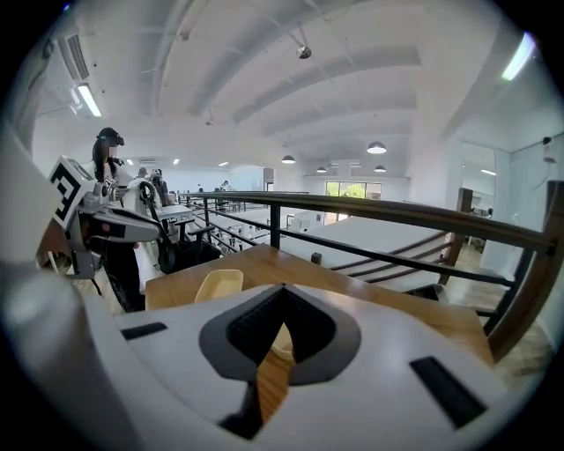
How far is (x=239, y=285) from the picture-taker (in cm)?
39.1

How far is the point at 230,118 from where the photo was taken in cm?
418.1

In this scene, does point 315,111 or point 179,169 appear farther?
point 179,169

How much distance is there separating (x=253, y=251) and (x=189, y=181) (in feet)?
21.44

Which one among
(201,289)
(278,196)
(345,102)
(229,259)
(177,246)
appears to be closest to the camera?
(201,289)

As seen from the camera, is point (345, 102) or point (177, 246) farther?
point (345, 102)

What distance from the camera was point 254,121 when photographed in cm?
445.3

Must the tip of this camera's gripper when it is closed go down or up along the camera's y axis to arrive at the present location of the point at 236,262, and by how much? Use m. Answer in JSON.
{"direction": "down", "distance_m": 0.131}

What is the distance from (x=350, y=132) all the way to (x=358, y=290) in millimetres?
5948

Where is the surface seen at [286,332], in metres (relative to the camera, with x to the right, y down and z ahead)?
(0.008, 0.252, 0.248)

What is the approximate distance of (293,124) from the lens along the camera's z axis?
4573 millimetres

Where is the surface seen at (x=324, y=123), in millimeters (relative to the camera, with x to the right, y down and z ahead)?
(1555, -3634, 4250)

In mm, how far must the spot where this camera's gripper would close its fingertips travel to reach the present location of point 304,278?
391

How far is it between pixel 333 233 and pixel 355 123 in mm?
4373

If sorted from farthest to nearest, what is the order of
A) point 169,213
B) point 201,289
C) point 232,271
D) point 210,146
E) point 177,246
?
point 210,146
point 169,213
point 177,246
point 232,271
point 201,289

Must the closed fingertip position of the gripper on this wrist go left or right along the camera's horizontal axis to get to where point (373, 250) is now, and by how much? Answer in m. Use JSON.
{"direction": "right", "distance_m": 0.433}

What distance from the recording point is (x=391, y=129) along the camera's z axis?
3452mm

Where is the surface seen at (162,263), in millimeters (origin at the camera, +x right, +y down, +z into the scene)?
(-1092, 394, 930)

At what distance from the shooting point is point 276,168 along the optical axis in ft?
20.18

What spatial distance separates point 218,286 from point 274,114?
5451mm

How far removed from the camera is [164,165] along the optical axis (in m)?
4.52

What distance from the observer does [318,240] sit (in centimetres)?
71.8

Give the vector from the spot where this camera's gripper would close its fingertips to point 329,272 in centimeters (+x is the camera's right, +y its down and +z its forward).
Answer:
(18.9, 15.4, 38.7)

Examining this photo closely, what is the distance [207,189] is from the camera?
226.04 inches

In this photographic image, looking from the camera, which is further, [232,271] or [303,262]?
[303,262]

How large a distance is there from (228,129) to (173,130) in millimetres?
2199

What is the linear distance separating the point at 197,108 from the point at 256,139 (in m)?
2.86
